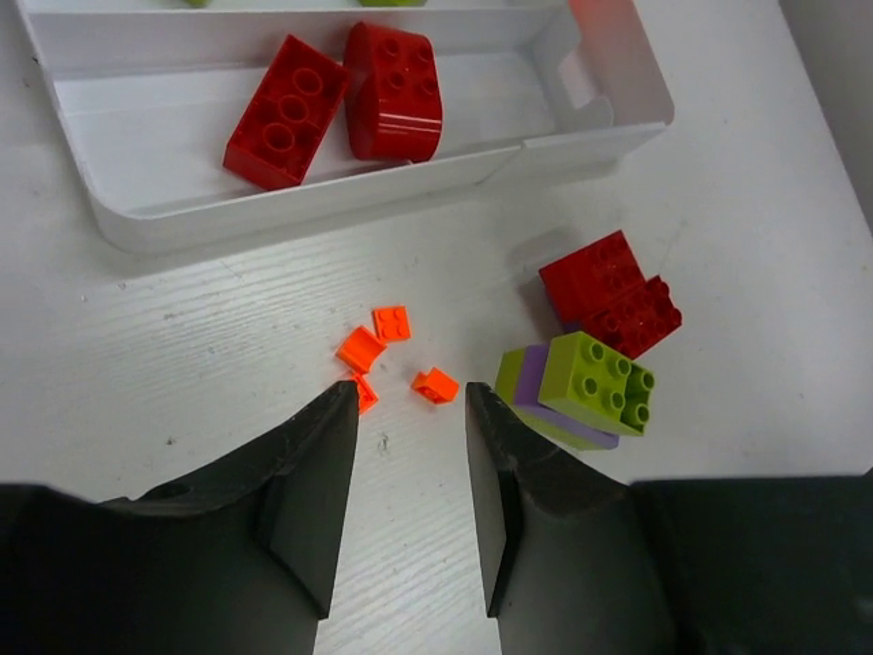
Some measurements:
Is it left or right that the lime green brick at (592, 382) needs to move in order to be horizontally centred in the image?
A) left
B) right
A

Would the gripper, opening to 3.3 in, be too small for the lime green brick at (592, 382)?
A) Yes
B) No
B

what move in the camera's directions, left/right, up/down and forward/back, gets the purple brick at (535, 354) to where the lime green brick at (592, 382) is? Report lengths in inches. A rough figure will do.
right: 1 in, down: 0 in, back: 1 in

